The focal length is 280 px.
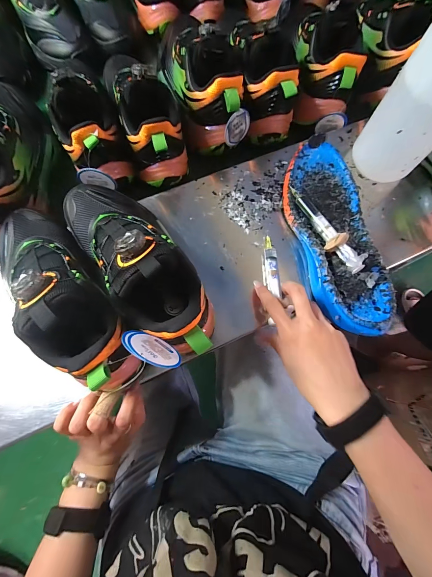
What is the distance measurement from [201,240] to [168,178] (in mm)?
107

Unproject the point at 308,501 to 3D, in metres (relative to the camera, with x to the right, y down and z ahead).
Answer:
(0.110, 0.252, 0.326)

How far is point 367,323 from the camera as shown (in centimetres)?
30.9

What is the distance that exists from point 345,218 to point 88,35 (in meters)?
0.532

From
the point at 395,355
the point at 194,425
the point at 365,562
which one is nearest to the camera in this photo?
the point at 365,562

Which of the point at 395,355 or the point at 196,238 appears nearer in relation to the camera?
the point at 196,238

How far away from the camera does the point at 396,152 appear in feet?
1.205

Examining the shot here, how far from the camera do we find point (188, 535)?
21.9cm

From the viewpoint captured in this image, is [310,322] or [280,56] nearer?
[310,322]

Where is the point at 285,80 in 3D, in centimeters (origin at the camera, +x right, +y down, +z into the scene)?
(9.1, -27.2, 36.0)

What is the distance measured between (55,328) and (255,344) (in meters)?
0.261

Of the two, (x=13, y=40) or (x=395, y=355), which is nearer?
(x=13, y=40)

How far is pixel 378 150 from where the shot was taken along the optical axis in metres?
0.381

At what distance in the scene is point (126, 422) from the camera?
0.302 meters

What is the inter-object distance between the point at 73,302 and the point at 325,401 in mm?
248

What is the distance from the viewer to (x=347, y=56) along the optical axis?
0.373m

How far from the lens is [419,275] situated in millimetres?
1153

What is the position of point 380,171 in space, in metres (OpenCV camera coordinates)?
(0.239, -0.170, 0.401)

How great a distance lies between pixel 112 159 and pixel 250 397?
15.58 inches

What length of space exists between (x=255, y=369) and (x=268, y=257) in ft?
0.542

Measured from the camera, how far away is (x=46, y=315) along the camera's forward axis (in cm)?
21.7

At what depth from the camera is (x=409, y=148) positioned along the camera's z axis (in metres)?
0.355

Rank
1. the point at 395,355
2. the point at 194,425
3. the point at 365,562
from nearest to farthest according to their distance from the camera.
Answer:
the point at 365,562
the point at 194,425
the point at 395,355
